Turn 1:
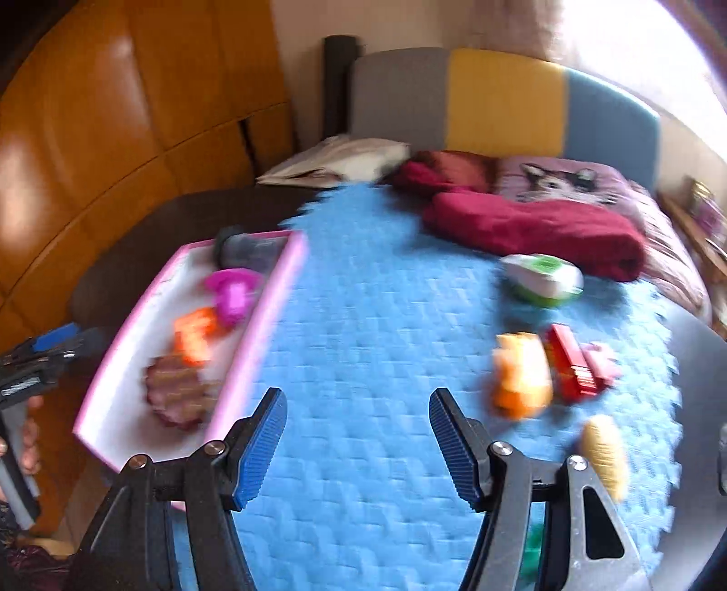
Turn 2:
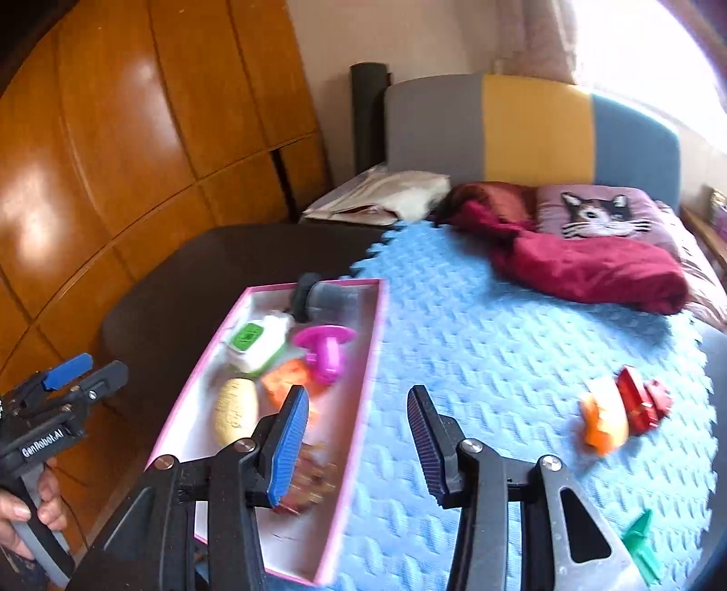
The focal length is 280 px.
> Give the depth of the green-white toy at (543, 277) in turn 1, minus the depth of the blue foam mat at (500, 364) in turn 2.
-35 mm
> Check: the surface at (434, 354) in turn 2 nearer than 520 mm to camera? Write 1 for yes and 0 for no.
1
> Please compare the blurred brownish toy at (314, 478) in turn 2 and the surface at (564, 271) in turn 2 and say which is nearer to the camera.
the blurred brownish toy at (314, 478) in turn 2
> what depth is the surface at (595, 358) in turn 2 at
211 mm
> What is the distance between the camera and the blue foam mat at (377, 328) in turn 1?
243 mm
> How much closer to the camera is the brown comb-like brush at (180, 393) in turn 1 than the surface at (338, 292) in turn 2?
121 mm
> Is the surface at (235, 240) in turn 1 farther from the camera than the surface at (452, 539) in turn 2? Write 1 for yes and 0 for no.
1
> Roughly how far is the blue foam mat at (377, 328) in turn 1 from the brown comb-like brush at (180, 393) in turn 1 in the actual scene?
171 mm
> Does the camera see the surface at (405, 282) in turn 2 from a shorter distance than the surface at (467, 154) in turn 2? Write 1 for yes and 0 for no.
1
